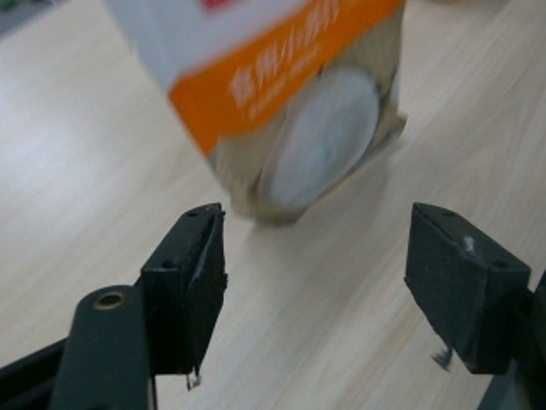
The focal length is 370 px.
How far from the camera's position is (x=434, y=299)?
8.8 cm

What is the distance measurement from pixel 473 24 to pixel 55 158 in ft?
1.292

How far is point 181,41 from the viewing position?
132mm

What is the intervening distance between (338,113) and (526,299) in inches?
6.05

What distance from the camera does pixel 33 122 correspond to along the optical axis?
1.189 feet

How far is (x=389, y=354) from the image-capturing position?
19.9cm

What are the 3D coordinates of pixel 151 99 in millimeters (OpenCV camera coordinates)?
(-114, -98, 350)

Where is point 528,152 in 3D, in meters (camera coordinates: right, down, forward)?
(0.178, -0.036, 0.249)

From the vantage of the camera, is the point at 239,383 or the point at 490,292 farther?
the point at 239,383

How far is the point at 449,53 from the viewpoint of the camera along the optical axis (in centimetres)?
31.5

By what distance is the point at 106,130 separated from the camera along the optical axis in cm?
33.7

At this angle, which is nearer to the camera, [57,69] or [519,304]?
[519,304]

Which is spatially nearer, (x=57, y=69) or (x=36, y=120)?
(x=36, y=120)

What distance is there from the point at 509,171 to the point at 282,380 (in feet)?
0.657

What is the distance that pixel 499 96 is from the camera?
0.280 metres

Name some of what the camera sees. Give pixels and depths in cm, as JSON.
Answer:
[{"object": "pouch", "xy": [284, 94], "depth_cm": 17.1}]

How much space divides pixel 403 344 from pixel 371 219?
8.0 centimetres

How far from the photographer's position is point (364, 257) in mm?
232
